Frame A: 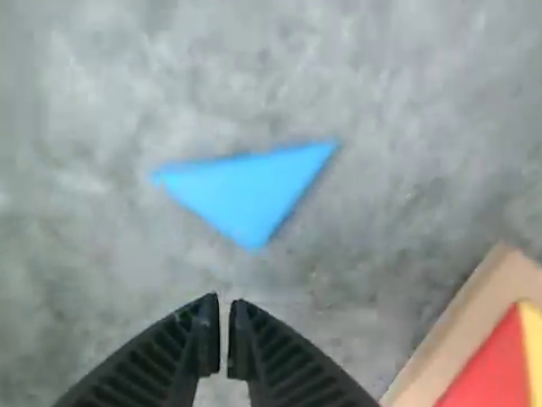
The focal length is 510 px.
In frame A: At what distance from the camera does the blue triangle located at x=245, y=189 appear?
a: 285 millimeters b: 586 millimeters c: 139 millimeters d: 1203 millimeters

c

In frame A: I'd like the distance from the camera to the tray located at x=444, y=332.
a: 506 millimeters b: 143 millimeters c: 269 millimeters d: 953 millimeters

b

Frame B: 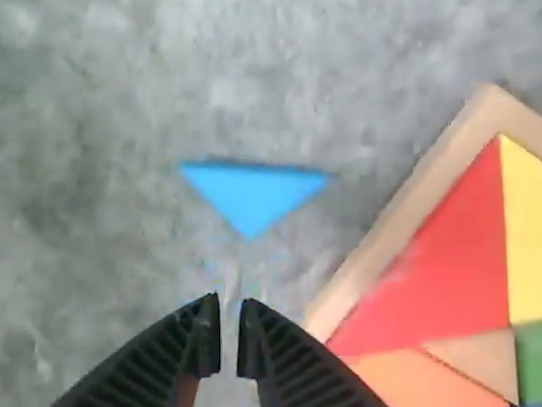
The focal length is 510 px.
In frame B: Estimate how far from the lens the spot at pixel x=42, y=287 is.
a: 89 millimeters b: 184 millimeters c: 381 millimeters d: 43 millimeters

b

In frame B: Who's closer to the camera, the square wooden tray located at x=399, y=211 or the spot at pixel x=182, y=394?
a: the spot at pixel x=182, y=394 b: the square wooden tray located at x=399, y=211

a

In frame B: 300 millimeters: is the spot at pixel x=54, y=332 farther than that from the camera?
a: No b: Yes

a

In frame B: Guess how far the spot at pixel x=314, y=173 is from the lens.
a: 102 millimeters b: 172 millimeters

b

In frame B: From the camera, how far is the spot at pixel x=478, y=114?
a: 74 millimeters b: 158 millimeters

b

